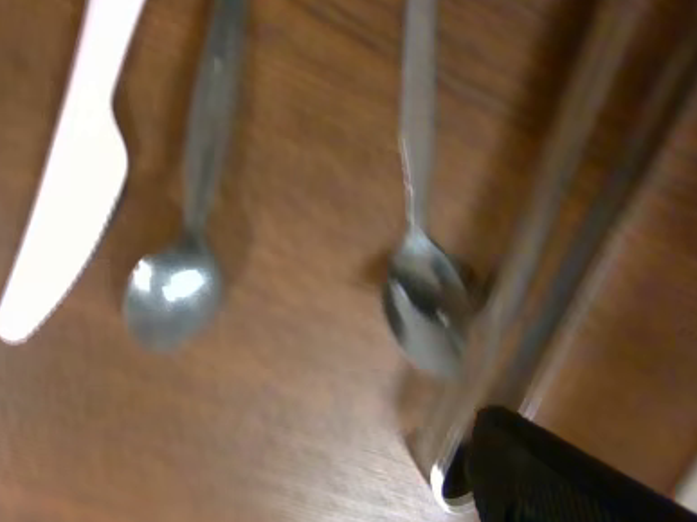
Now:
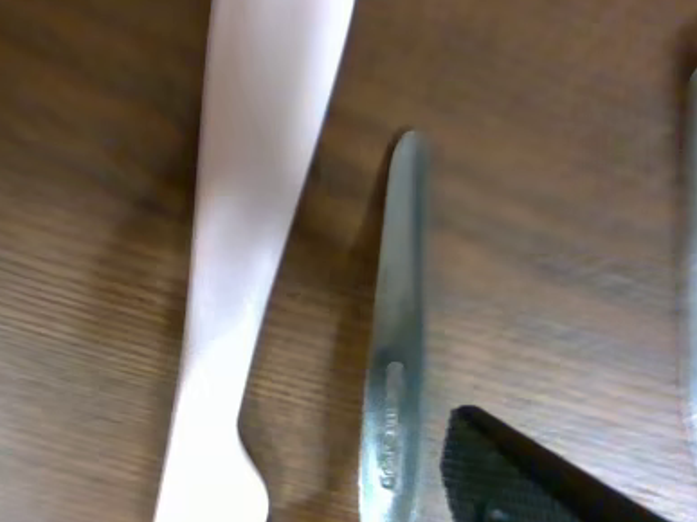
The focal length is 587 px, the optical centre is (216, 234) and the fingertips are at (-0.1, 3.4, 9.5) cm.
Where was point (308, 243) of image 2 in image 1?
out of view
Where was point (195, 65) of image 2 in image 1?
out of view
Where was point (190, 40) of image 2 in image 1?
out of view
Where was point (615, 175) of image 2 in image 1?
out of view
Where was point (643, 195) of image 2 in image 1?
out of view
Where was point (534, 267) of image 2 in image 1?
[313, 14]
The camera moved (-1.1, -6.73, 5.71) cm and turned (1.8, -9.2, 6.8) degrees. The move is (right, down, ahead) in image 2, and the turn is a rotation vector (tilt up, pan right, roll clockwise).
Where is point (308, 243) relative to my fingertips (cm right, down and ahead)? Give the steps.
Same point in image 1: out of view, so can't triangulate
Estimated depth ≈ 10.6 cm
Right of the camera = (x - centre x) · depth / focal length = (308 - 216) · 10.6 / 587 = 1.7 cm
Down from the camera = (y - centre y) · depth / focal length = (243 - 234) · 10.6 / 587 = 0.2 cm
From the fingertips = (right, down, depth) - fingertips = (1.7, 0.2, 10.6) - (-0.1, 3.4, 9.5) = (1.8, -3.2, 1.1) cm
Between the fingers? no
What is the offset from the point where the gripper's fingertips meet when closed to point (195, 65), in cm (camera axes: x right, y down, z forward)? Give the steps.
Same point in image 1: out of view, so can't triangulate
Estimated depth ≈ 10.1 cm
Right of the camera = (x - centre x) · depth / focal length = (195 - 216) · 10.1 / 587 = -0.4 cm
Down from the camera = (y - centre y) · depth / focal length = (65 - 234) · 10.1 / 587 = -2.9 cm
From the fingertips = (right, down, depth) - fingertips = (-0.4, -2.9, 10.1) - (-0.1, 3.4, 9.5) = (-0.3, -6.3, 0.6) cm
Between the fingers? no
